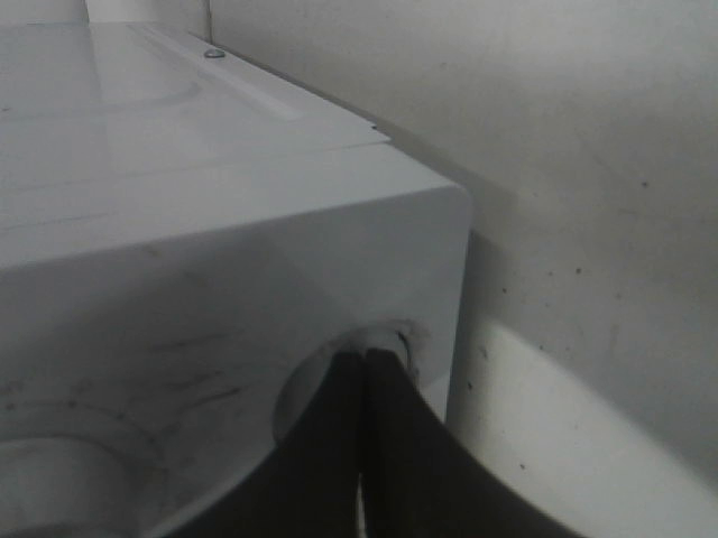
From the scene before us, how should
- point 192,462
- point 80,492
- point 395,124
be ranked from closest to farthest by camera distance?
point 80,492
point 192,462
point 395,124

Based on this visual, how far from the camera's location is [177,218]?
0.308ft

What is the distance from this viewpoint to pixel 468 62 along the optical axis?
0.137 m

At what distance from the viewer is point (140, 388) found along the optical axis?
0.096 metres

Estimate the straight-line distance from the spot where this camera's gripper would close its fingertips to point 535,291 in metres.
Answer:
0.047

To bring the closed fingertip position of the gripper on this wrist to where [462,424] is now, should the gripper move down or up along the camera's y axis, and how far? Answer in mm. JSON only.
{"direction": "down", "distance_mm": 21}

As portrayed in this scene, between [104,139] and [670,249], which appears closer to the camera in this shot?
[670,249]

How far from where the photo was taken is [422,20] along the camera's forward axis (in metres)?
0.150

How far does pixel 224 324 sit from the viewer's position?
0.326 feet

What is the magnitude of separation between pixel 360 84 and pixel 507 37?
67 millimetres

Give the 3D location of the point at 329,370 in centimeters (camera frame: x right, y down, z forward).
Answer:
(-0.6, 2.3, 10.6)

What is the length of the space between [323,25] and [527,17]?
0.098 metres

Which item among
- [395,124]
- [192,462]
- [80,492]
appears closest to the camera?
[80,492]

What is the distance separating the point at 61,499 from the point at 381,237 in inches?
2.66

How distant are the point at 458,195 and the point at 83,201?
0.232 feet

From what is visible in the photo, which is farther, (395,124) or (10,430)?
(395,124)

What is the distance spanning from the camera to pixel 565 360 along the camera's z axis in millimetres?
126

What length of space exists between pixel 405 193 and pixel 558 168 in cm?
3.4

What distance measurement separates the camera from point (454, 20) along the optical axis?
5.46 inches

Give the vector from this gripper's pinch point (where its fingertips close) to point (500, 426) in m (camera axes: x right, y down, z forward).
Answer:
(0.038, 0.017, 0.031)

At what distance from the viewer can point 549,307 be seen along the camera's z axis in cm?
12.8

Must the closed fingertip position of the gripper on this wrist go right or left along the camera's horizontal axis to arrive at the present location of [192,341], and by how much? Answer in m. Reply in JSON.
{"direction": "left", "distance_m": 0.029}

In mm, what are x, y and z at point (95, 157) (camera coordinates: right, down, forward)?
(-54, -18, 116)

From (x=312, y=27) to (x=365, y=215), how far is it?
0.415ft

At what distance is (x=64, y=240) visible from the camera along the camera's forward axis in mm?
85

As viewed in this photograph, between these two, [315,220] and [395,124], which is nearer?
[315,220]

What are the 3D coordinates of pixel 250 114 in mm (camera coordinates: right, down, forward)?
(-30, -37, 155)
